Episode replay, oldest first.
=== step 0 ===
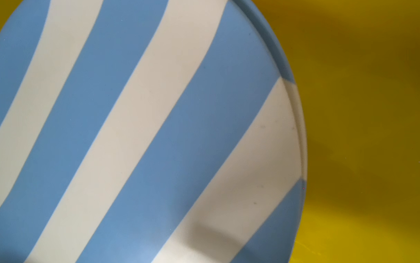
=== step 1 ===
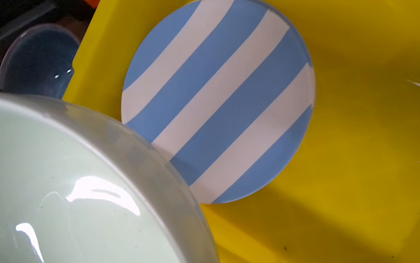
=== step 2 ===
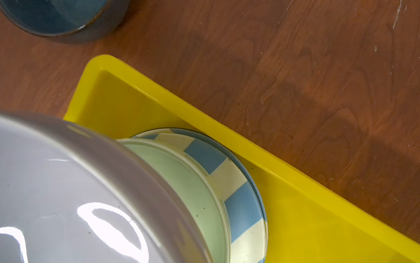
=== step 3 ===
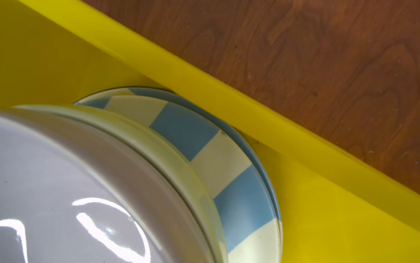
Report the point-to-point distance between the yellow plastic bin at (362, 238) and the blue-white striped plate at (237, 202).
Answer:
~12.4 centimetres
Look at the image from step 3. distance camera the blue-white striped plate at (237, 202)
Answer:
~15.7 centimetres
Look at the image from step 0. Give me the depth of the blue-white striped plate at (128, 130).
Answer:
~12.1 centimetres
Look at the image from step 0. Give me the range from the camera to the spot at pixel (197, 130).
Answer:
~10.8 centimetres
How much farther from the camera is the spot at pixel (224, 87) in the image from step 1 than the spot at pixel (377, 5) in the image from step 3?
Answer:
7.6 centimetres
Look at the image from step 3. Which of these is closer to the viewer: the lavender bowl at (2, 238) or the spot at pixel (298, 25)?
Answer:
The lavender bowl at (2, 238)
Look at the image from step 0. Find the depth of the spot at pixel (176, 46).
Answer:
~11.2 centimetres
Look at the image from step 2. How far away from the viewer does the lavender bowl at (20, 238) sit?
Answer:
~10.8 centimetres
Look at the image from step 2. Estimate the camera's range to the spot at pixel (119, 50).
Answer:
~29.8 centimetres
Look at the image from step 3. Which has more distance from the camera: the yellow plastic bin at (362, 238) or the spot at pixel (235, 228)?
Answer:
The yellow plastic bin at (362, 238)
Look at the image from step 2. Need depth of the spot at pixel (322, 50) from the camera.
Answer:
~26.9 centimetres
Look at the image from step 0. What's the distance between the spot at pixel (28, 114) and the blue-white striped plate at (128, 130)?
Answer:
~7.2 centimetres
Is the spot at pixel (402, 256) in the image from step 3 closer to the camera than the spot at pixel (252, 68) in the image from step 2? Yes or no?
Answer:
Yes
